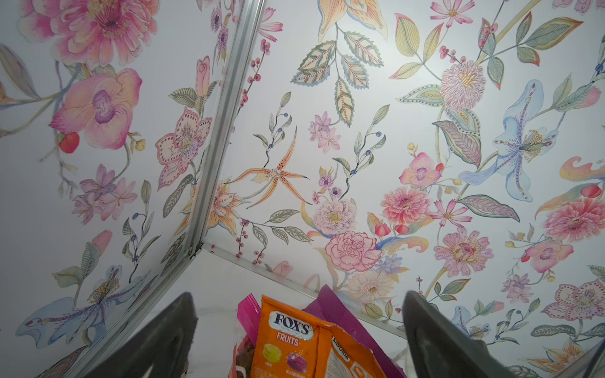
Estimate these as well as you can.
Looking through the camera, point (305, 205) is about 59 cm away.
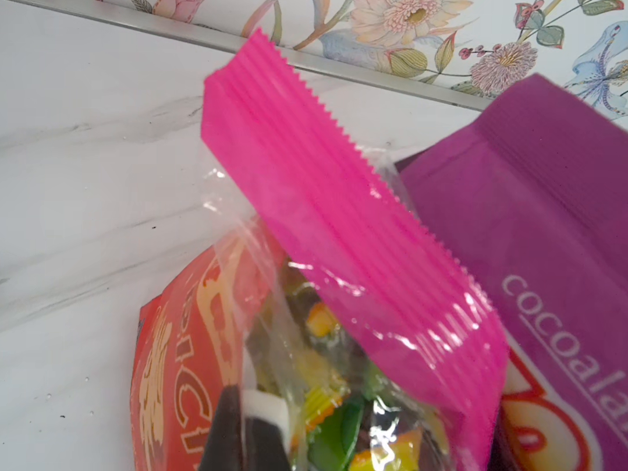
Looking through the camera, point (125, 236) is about 32 cm away.
